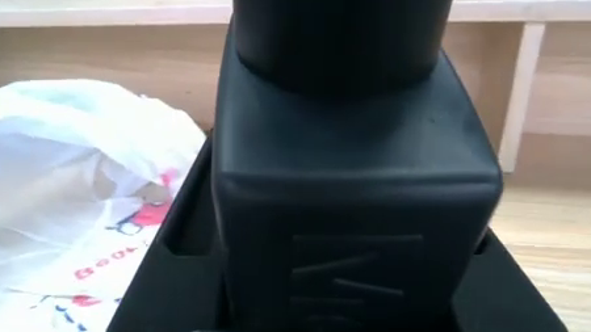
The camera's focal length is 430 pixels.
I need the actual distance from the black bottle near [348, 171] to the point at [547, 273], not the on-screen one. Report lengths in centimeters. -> About 35.6cm
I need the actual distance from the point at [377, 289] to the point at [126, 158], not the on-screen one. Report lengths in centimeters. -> About 40.7cm
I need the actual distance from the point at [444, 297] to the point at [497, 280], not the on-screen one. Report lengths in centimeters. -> About 1.7cm
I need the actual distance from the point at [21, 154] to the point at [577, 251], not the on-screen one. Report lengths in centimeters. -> About 50.4cm
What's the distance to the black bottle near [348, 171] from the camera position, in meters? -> About 0.054m
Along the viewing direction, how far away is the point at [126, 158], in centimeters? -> About 42.8cm
